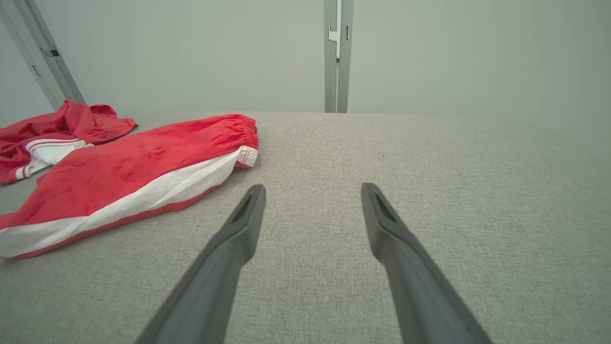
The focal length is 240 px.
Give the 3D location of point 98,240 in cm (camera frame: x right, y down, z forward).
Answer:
(-21.9, 7.3, 24.7)

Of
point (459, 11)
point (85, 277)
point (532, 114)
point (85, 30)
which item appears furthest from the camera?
point (85, 30)

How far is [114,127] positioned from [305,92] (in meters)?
0.54

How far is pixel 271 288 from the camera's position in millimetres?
203

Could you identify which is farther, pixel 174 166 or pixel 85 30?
pixel 85 30

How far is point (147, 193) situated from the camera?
0.25 metres

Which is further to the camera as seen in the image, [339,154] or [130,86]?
[130,86]

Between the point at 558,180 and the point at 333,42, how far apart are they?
0.61 meters

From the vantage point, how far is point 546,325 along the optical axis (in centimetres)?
17.0

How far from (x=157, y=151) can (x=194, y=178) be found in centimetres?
6.8

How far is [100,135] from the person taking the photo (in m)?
0.40

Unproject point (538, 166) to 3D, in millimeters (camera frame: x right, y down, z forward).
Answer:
(319, -8, 319)

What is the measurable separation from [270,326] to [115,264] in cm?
16.5

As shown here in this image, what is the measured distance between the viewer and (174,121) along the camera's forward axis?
488 mm

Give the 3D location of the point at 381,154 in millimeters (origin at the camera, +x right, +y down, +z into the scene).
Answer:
(108, -24, 345)

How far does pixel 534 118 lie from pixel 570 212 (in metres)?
0.65

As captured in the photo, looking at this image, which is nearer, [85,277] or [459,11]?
[85,277]

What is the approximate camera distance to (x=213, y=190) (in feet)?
0.96

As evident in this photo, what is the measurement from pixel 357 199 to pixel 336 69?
585 millimetres

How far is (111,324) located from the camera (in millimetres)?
192

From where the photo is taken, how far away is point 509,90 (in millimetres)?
685

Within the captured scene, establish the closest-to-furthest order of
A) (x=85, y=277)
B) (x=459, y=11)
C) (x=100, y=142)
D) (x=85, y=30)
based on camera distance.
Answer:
(x=85, y=277), (x=100, y=142), (x=459, y=11), (x=85, y=30)

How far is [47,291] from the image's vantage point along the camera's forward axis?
0.697 ft
